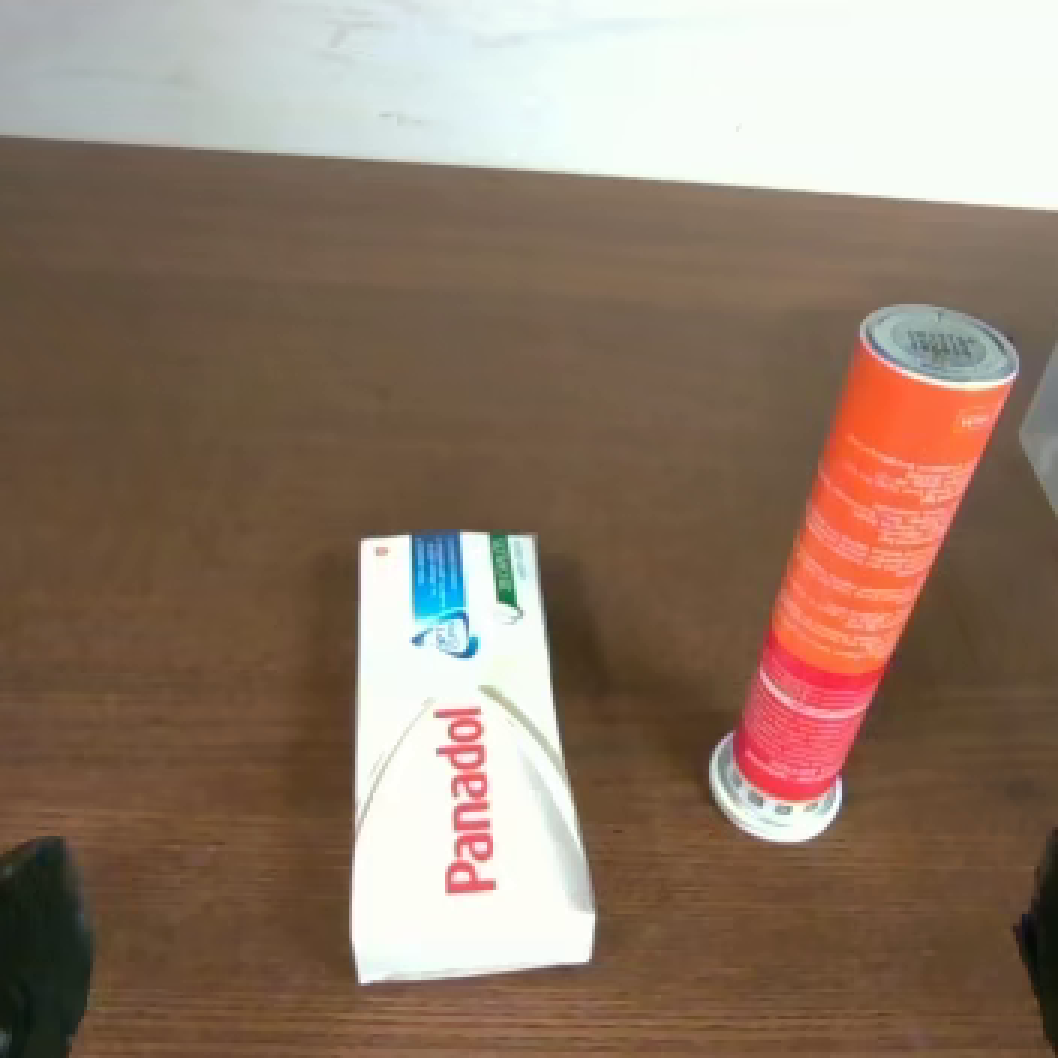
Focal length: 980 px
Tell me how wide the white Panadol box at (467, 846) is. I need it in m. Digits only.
0.047
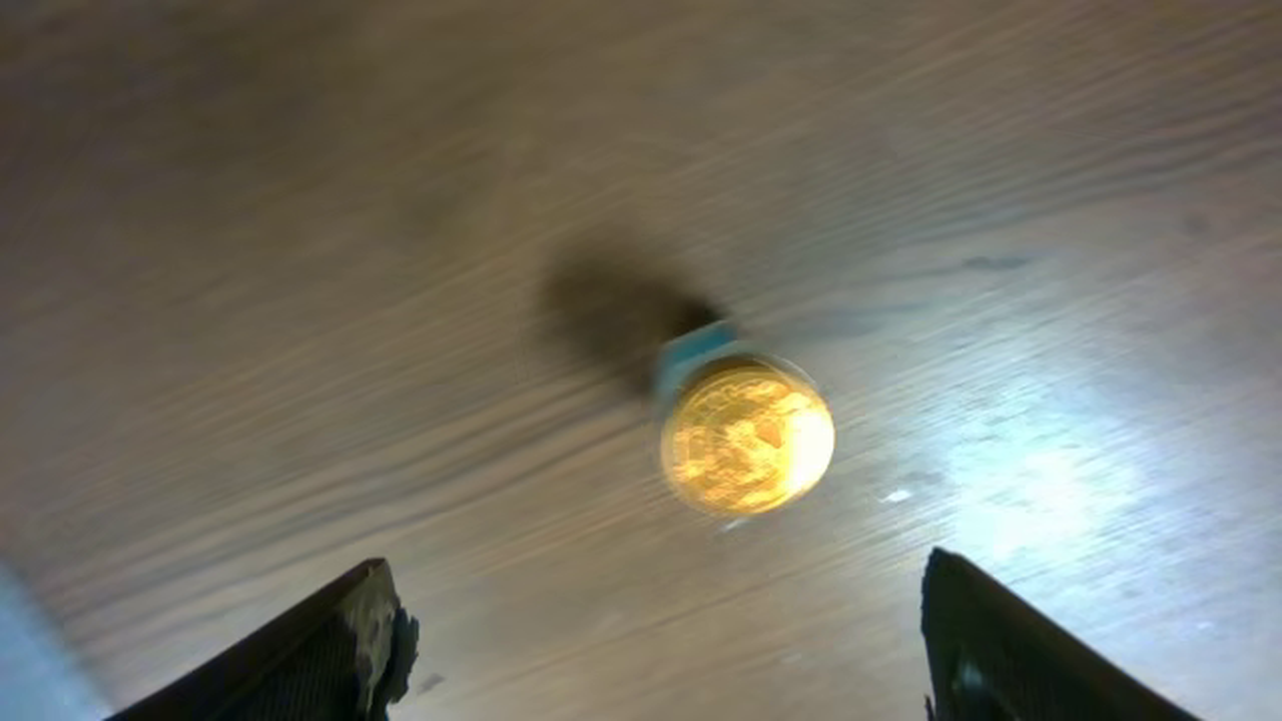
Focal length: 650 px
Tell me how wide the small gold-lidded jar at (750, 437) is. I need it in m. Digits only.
0.043
